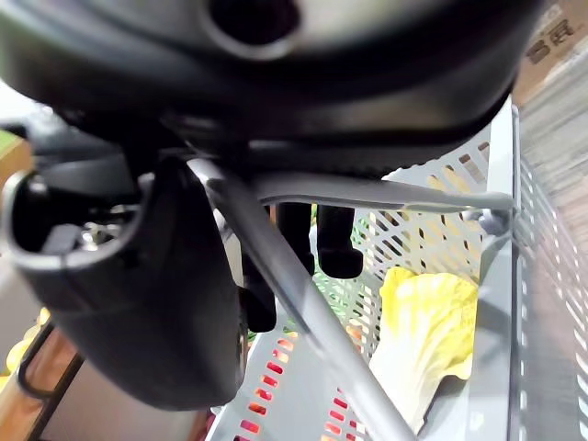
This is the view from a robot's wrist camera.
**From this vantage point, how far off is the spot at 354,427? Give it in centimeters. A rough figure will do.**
roughly 27 cm

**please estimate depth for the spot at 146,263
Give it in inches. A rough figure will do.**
roughly 2 in

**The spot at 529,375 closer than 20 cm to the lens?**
yep

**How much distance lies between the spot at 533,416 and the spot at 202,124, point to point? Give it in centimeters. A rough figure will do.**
roughly 15 cm

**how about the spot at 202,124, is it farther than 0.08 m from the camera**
nope

